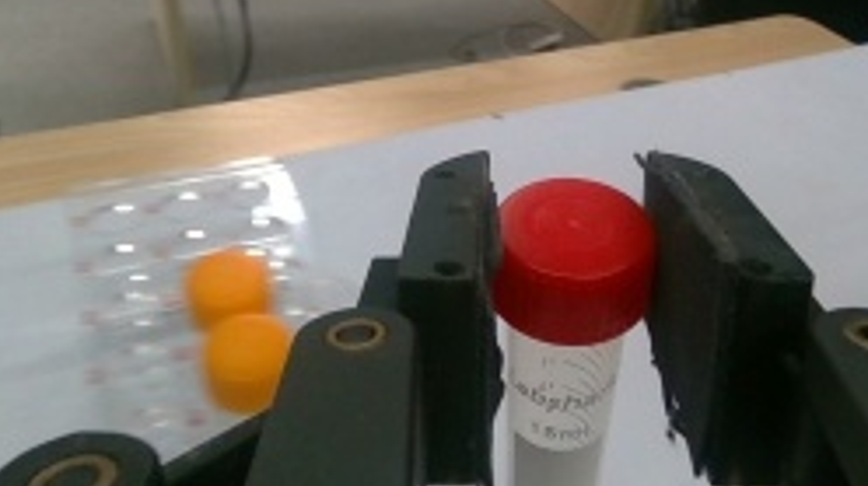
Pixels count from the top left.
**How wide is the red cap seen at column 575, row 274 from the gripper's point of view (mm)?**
19 millimetres

